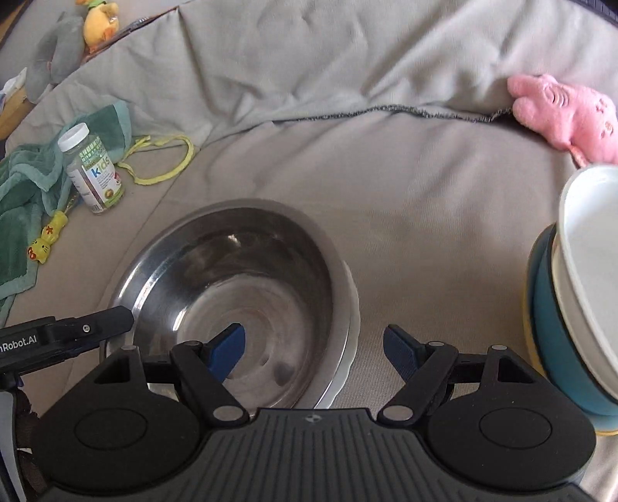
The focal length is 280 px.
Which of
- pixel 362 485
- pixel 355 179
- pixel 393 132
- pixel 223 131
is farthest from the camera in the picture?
pixel 223 131

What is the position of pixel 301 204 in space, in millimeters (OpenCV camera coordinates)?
(-13, -57, 289)

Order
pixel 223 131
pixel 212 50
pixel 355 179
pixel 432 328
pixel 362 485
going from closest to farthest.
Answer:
1. pixel 362 485
2. pixel 432 328
3. pixel 355 179
4. pixel 212 50
5. pixel 223 131

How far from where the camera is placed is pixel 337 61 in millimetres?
380

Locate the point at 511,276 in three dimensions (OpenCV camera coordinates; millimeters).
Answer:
(164, 13, 198)

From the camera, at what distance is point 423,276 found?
21.6 centimetres

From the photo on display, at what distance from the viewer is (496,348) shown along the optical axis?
0.081 m

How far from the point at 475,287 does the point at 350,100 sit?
0.353m

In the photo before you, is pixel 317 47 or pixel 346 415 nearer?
pixel 346 415

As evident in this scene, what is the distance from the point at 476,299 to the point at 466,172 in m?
0.162

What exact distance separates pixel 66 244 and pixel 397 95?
0.614 metres

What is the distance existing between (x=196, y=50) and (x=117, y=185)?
28.5 centimetres

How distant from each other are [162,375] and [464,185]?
30.4cm

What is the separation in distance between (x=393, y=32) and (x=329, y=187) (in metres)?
0.288

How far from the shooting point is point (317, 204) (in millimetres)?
285

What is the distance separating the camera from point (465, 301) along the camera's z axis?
19.6 centimetres

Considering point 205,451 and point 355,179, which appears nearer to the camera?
point 205,451

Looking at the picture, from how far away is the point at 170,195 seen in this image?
1.286 feet

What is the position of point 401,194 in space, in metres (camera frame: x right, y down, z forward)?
(0.088, -0.066, 0.274)

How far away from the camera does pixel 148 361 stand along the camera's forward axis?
79 mm

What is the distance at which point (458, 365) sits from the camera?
0.266 ft

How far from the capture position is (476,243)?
22.4cm

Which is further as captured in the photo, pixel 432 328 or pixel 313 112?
pixel 313 112
